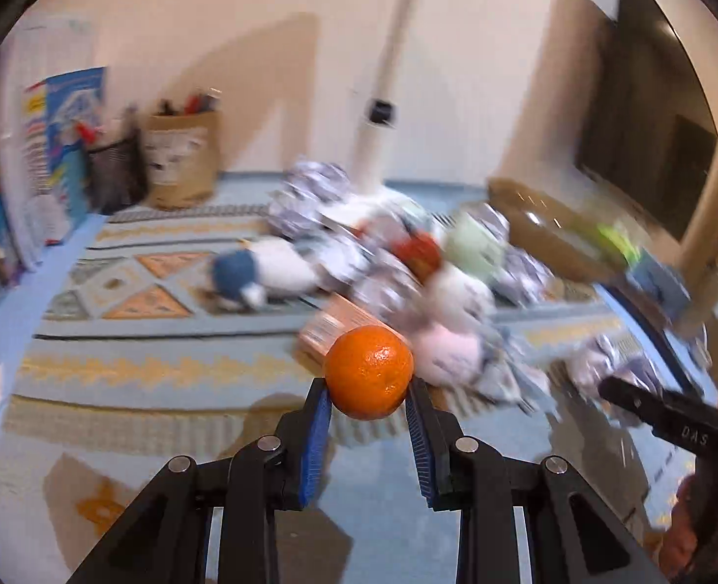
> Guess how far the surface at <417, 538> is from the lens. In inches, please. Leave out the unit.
4.6
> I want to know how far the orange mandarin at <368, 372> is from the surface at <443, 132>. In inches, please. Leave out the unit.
17.4
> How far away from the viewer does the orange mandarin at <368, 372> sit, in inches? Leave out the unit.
4.2
